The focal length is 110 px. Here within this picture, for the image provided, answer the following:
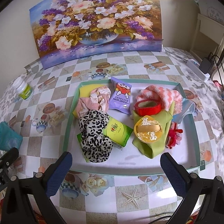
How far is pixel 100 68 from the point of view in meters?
0.365

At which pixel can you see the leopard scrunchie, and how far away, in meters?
(94,135), 0.164 meters

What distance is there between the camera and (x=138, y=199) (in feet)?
0.501

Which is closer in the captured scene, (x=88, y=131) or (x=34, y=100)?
(x=88, y=131)

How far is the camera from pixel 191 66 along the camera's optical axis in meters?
0.326

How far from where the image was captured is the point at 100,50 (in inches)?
16.24

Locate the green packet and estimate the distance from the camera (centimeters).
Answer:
(118, 133), 19.4 centimeters

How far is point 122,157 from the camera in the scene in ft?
0.667

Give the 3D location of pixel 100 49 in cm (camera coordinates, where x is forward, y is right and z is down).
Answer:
(41.1, -5.2, -27.8)

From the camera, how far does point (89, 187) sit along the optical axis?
178 millimetres

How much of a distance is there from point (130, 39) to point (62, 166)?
0.488m

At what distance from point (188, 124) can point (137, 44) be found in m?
0.385

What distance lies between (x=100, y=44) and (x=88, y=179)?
48.5 cm

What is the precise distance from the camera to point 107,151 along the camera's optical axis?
0.572 feet

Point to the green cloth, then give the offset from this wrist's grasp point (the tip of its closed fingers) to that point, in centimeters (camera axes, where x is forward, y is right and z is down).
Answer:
(151,146), offset (4.2, 6.3, 1.2)

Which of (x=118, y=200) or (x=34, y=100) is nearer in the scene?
(x=118, y=200)

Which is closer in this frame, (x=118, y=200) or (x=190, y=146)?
(x=118, y=200)

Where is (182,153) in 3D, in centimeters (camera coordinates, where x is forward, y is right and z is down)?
(18.8, 16.0, 8.9)

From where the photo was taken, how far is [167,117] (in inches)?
7.21

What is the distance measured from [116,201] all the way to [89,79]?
351mm

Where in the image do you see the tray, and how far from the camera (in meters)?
(190, 120), 0.204 meters

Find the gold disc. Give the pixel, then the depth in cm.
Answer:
(148,130), 17.1 cm
